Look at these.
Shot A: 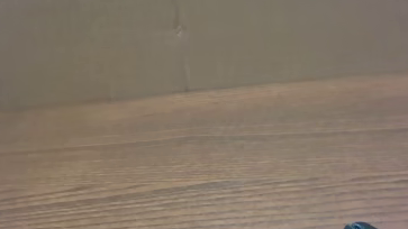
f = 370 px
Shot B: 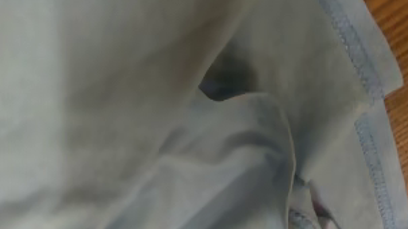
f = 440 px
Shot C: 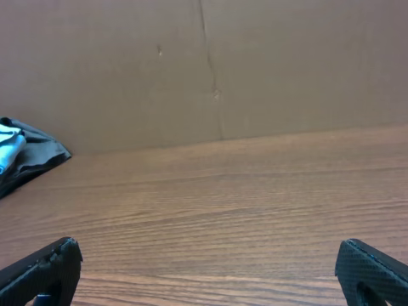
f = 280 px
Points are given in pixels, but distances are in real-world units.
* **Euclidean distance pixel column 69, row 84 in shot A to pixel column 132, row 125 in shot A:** 17.9cm
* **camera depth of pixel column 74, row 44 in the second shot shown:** 19.2cm
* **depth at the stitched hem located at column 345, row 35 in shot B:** 19.8cm
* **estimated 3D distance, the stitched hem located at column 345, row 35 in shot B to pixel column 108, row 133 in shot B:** 11.7cm
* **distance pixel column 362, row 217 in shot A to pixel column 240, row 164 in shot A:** 14.2cm
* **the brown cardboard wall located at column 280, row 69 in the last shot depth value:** 55.3cm
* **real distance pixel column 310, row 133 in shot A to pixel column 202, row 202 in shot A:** 17.7cm
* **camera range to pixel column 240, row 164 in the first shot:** 43.8cm
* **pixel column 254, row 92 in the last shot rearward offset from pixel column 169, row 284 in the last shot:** 27.1cm
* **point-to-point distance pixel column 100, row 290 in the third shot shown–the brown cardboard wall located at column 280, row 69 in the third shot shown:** 48.8cm
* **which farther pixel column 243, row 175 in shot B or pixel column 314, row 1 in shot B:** Pixel column 243, row 175 in shot B
